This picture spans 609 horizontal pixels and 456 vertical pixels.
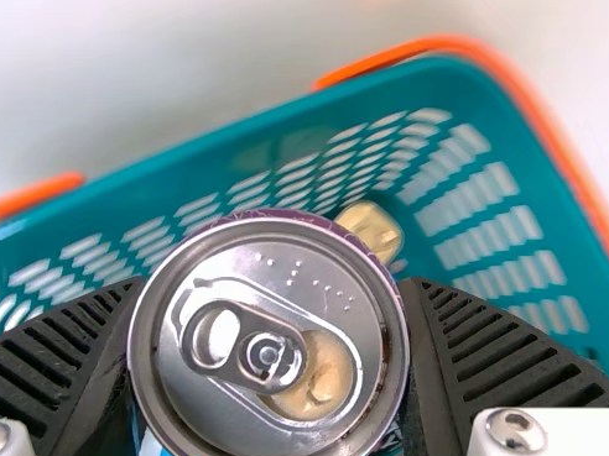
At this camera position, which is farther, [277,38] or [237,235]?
[277,38]

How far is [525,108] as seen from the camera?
28.3 centimetres

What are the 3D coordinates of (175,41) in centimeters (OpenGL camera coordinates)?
(-8.2, 11.8, -31.0)

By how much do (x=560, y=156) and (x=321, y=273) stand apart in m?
0.24

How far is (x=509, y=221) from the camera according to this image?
1.099 feet

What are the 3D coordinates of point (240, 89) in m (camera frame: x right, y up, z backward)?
(-0.042, 0.091, -0.324)

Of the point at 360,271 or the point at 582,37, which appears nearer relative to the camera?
the point at 360,271

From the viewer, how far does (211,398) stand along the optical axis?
0.10m

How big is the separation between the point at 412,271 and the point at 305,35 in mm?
224

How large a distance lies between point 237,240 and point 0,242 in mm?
168

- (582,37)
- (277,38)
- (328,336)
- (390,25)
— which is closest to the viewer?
(328,336)

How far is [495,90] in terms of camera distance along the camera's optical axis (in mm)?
280

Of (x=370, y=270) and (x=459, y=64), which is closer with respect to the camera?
(x=370, y=270)

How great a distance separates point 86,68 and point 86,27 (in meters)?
0.03

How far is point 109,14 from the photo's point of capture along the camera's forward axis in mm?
301

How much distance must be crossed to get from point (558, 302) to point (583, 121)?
19.1cm

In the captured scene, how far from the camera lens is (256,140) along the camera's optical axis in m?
0.25

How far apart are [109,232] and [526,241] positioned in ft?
0.88

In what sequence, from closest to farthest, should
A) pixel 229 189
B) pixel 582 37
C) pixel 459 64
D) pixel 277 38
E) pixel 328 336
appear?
1. pixel 328 336
2. pixel 459 64
3. pixel 229 189
4. pixel 277 38
5. pixel 582 37

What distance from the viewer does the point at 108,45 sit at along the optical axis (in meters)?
0.30

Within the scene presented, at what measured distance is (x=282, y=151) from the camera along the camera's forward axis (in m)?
0.27

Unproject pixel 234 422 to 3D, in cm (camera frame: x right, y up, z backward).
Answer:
(-1.4, -4.0, -9.7)

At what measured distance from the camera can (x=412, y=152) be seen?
0.36 m
